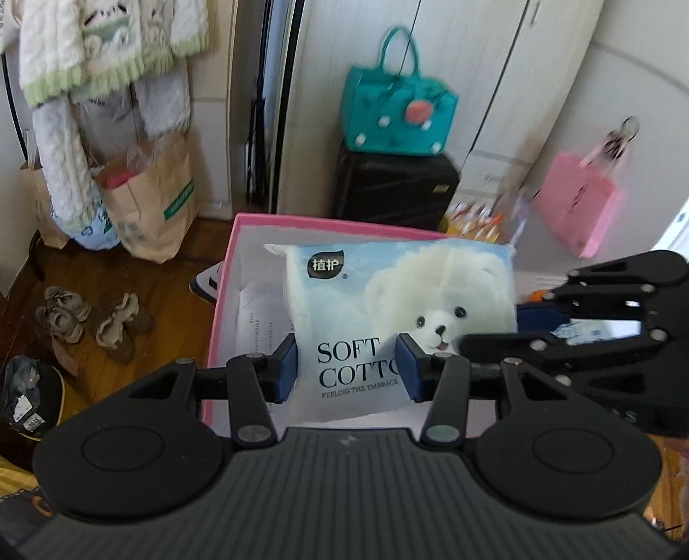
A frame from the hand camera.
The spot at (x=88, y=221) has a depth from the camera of 57.3 cm.
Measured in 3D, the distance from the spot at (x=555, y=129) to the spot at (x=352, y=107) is 88.0 cm.
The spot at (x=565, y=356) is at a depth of 10.9 cm.
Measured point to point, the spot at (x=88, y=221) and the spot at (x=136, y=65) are 37.5 cm apart.
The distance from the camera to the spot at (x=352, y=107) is 72.4 cm.
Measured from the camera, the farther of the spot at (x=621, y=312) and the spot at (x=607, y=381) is the spot at (x=621, y=312).
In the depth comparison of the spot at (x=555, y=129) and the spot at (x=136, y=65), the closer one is the spot at (x=136, y=65).
